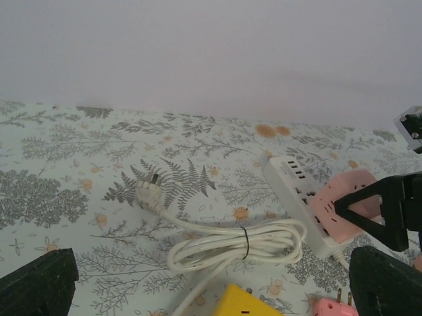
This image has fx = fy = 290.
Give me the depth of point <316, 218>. 386 millimeters
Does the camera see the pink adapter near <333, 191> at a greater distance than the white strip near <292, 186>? nope
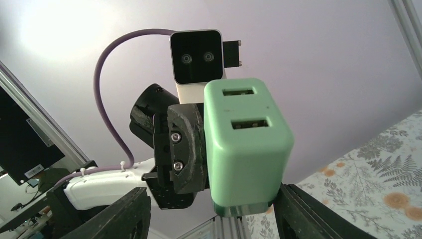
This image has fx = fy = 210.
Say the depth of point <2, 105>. 648 millimeters
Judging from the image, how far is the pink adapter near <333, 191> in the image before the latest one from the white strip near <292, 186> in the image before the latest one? 84 millimeters
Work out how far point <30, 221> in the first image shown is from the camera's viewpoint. 325 millimeters
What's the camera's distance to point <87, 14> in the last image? 569 millimeters
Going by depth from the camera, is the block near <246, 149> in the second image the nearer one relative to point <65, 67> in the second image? yep
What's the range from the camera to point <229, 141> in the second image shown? 64 millimeters
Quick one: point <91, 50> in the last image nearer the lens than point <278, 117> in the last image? nope
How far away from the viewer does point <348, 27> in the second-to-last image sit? 470 millimeters
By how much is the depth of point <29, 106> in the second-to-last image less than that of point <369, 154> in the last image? 119 millimeters
